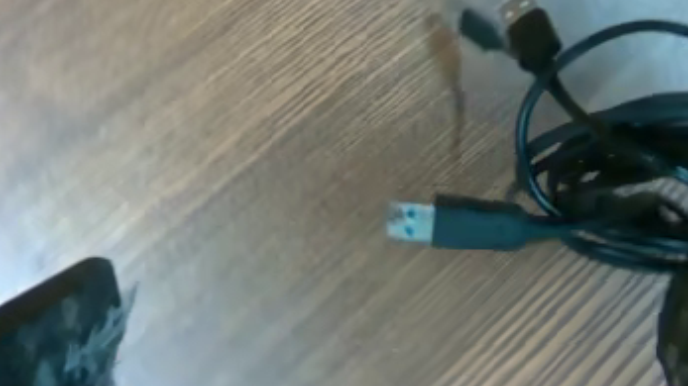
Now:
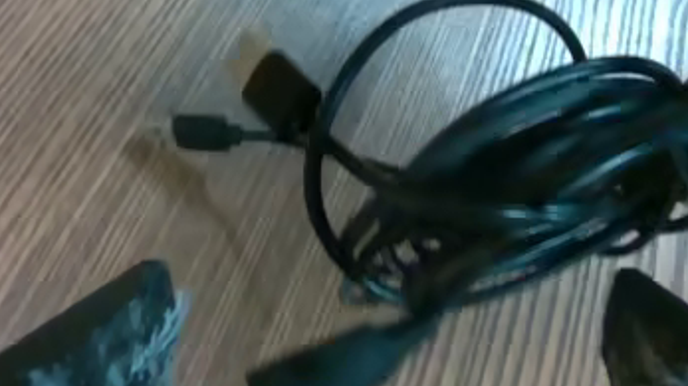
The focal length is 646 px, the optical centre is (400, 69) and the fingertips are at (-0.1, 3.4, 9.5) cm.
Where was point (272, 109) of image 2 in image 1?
[525, 46]
